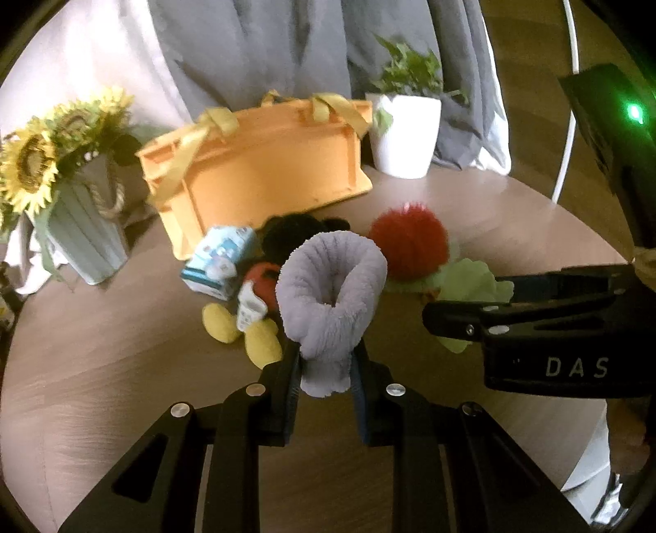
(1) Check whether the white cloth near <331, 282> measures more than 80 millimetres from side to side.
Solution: No.
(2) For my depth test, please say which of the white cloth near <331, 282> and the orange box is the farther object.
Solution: The orange box.
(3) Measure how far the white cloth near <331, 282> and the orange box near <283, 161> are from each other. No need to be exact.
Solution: Approximately 197 millimetres.
